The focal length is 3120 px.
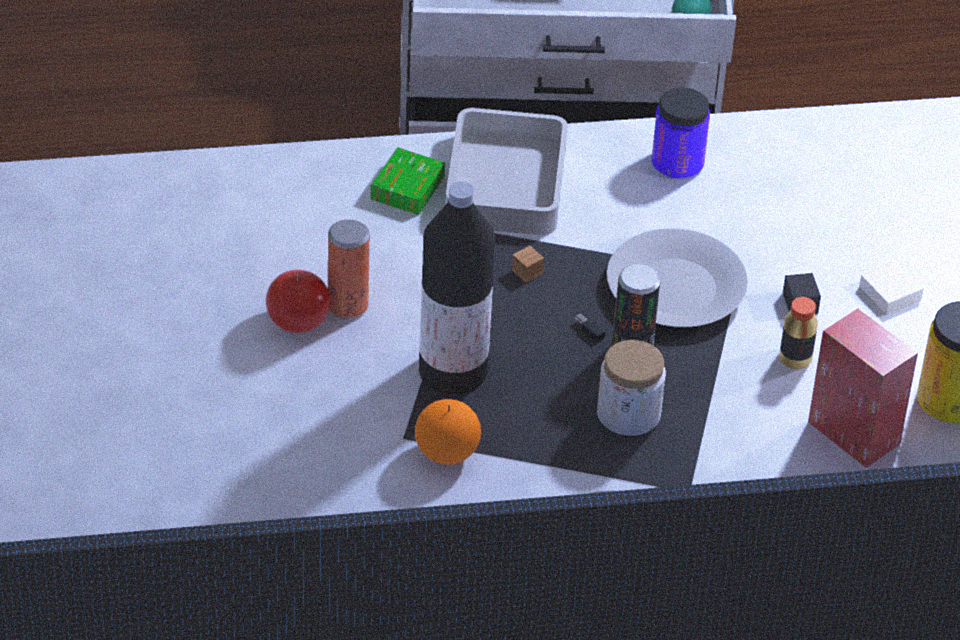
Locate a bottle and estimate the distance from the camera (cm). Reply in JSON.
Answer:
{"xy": [456, 295], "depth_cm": 381.7}

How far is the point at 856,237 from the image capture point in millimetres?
4176

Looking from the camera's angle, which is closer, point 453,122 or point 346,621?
point 346,621

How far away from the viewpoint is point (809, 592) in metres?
3.590

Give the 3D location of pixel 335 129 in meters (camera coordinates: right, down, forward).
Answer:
(-0.253, -0.334, 5.469)

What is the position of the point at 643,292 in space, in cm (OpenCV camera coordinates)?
(20.4, -3.4, 389.7)

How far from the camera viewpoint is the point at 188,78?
5550 millimetres

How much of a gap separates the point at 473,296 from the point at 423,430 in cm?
17.5

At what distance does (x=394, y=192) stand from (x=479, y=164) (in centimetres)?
14.6

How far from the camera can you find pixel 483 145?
4273 mm

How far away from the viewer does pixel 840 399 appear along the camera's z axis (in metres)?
3.855

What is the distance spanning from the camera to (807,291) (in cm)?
405.1

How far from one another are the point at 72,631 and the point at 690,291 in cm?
103.5

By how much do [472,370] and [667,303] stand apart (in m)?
0.304

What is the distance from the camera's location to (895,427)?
387.2cm

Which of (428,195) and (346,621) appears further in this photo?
(428,195)

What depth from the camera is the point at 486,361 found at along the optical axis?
3.940 meters

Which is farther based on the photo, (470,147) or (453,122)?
(453,122)
